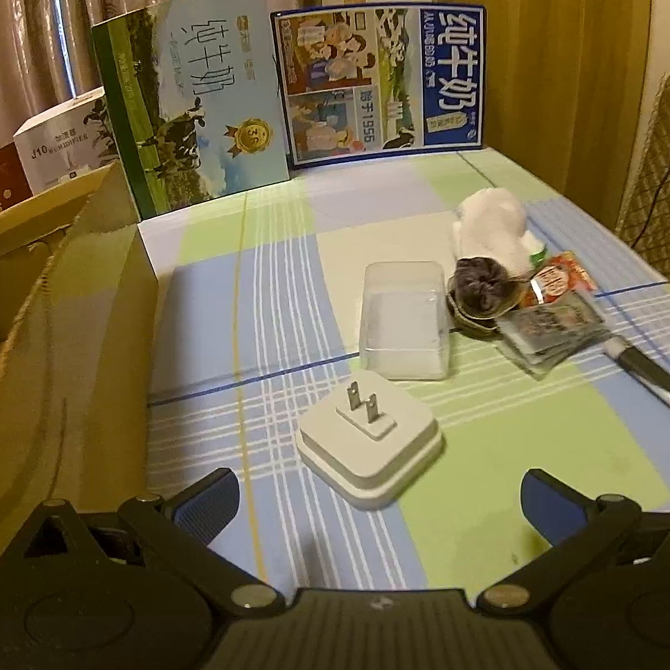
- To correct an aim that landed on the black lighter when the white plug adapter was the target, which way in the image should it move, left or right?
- Left.
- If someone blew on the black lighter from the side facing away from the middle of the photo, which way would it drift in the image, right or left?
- Left.
